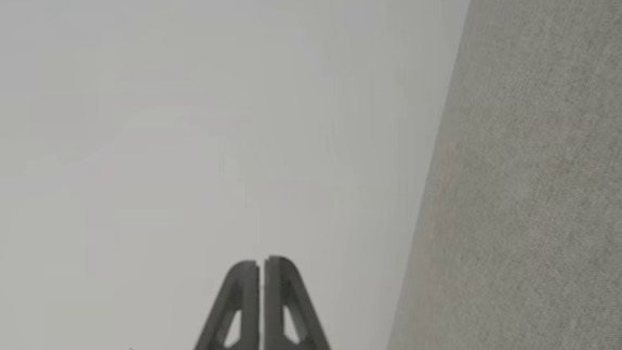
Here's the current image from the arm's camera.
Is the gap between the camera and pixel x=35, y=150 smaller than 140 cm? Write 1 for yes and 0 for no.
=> 1
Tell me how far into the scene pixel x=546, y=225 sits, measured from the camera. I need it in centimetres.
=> 25.4
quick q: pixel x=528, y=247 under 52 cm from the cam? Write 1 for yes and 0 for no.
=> 1
